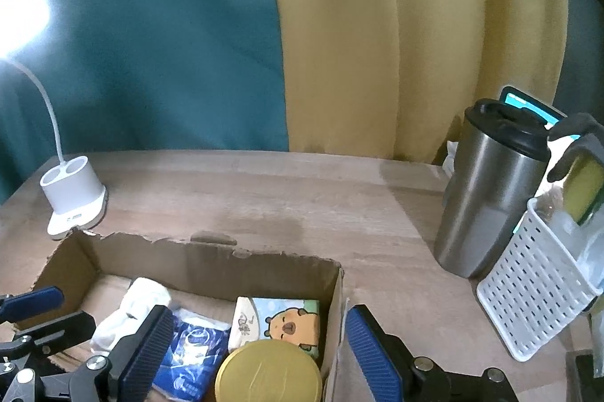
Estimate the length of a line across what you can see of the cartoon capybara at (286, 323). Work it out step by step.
Real size ≈ 3.9 cm
Opposite edges: (268, 317), (319, 334)
Apparent size = sqrt((319 - 268)^2 + (334 - 317)^2) = 54 px
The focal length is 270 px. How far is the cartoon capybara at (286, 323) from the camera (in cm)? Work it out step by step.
Distance from the camera = focal length * real size / apparent size = 270 * 3.9 / 54 = 19.5 cm
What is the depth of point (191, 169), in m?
0.411
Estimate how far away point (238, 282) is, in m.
0.214
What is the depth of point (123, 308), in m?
0.206
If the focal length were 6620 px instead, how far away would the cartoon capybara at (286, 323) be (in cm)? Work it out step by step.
Distance from the camera = focal length * real size / apparent size = 6620 * 3.9 / 54 = 478.1 cm
